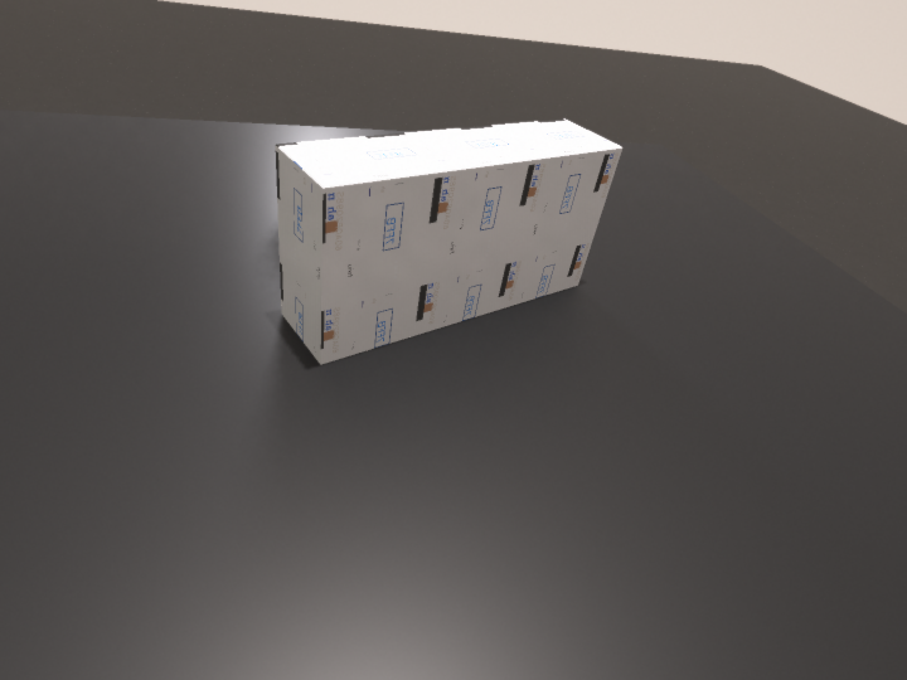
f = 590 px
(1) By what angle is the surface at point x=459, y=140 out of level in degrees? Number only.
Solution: 0
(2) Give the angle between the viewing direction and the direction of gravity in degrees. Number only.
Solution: 53
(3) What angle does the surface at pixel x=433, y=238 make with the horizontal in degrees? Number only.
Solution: 90
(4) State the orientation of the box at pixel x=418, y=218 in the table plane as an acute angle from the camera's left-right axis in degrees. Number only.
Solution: 36
